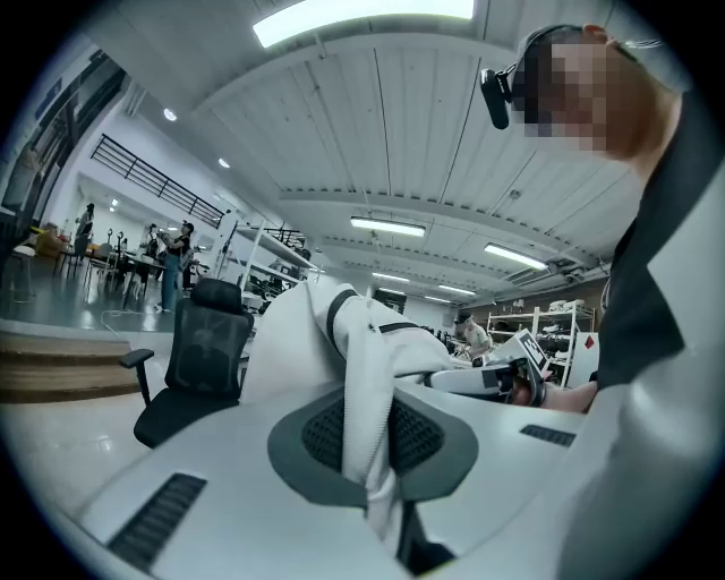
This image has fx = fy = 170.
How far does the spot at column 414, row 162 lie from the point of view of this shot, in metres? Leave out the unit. 1.66
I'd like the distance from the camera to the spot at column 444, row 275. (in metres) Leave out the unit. 4.29
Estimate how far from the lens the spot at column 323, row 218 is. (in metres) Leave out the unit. 3.50
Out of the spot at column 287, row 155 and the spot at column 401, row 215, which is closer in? spot at column 287, row 155
